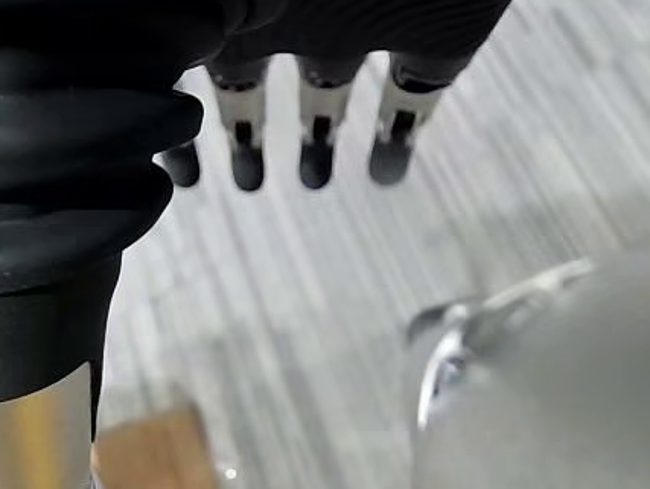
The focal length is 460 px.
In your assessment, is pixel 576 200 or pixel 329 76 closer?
pixel 329 76

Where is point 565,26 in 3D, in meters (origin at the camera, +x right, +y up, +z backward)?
(0.272, 0.251, -0.568)

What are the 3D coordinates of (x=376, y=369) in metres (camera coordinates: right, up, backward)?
(0.062, -0.155, -0.599)

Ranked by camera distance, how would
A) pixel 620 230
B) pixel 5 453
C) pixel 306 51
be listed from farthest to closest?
1. pixel 620 230
2. pixel 306 51
3. pixel 5 453

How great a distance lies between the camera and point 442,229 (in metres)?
0.588

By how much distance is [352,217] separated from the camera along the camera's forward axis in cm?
62.3

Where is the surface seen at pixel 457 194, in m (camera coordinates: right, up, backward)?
(0.157, 0.062, -0.587)

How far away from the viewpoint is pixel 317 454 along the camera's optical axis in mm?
616

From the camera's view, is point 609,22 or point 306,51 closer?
point 306,51

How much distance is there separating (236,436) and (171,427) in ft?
0.305

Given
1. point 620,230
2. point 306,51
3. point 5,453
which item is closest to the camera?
point 5,453

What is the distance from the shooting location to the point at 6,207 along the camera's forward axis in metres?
0.047

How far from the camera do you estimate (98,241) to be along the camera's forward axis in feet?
0.182

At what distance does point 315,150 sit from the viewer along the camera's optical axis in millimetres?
212

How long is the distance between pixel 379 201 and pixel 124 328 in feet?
1.513

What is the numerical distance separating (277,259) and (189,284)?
154 mm

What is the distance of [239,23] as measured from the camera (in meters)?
0.065

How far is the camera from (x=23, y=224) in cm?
4.9

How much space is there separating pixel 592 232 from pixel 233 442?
51.9 centimetres

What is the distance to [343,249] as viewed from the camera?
2.048 feet

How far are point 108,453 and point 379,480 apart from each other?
0.325 meters

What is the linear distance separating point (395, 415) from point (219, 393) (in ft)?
0.817

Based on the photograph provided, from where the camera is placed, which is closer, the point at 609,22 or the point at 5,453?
the point at 5,453
